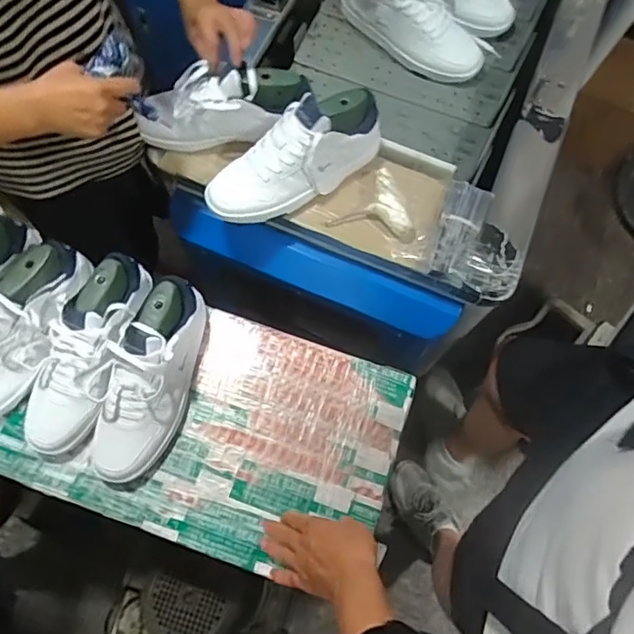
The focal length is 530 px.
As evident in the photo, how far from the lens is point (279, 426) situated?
759mm

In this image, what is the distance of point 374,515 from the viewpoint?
0.72 metres

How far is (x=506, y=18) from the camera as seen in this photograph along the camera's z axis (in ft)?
2.98

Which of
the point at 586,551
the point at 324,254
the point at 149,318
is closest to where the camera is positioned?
the point at 586,551

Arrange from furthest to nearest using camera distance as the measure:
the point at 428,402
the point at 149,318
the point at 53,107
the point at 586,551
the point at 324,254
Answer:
the point at 428,402 > the point at 324,254 > the point at 149,318 > the point at 53,107 > the point at 586,551

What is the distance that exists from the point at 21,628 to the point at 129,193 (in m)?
1.01

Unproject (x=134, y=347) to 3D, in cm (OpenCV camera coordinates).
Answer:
(-22.6, 3.8, 65.6)

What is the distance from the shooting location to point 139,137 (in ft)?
2.58

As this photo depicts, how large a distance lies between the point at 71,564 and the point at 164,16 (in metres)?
1.36

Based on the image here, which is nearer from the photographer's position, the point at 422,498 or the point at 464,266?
the point at 464,266

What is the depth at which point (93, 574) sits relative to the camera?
1.34m

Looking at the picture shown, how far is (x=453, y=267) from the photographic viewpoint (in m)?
0.74

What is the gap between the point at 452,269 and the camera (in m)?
0.74

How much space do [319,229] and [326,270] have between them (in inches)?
3.14

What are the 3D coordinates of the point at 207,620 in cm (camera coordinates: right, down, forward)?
(-17.6, 48.8, 87.7)

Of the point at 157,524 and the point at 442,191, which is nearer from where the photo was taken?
the point at 157,524

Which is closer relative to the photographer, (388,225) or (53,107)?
(53,107)

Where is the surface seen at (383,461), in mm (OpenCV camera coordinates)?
(93, 200, 741)

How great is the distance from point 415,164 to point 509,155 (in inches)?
8.21

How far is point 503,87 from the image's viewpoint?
92.0cm

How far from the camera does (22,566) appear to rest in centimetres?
128.5

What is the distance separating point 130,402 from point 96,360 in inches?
2.72

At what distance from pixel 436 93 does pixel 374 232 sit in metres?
0.34
